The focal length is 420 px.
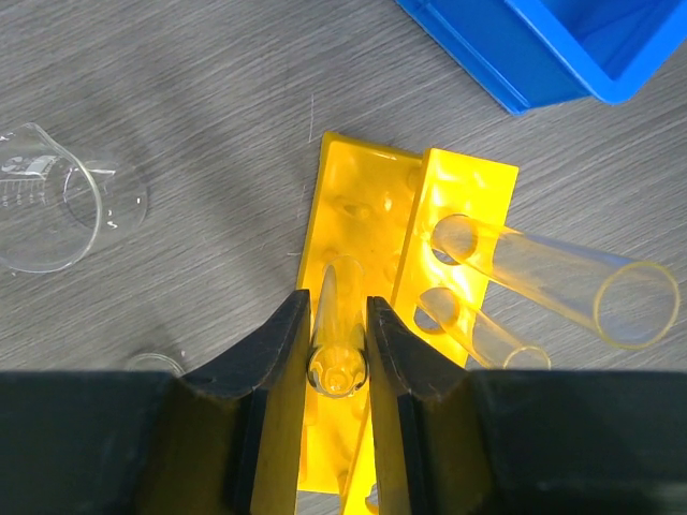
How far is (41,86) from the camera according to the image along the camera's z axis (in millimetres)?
227

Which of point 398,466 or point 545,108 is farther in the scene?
point 545,108

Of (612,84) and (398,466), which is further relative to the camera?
(612,84)

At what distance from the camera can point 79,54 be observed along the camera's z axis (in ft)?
0.741

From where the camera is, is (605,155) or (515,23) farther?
(605,155)

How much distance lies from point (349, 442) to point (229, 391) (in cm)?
22.0

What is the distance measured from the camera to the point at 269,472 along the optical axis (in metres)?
0.071

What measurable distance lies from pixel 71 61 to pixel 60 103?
0.023 m

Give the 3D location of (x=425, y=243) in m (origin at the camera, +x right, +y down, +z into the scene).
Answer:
(0.033, -0.006, 0.171)

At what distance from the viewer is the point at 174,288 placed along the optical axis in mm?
257

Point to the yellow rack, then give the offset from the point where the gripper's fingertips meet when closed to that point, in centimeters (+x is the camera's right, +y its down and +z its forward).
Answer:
(365,214), offset (1.4, -4.2, 8.5)

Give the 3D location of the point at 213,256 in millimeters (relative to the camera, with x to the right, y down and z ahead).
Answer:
(-81, 0, 256)

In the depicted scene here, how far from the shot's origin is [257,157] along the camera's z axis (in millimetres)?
247

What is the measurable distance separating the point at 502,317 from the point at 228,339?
0.601 ft

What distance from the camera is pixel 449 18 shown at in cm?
21.8

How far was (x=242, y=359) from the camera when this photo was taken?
87 millimetres

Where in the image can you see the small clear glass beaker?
[54, 200]

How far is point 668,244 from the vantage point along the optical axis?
0.944ft

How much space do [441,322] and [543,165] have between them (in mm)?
154

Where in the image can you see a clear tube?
(341,281)
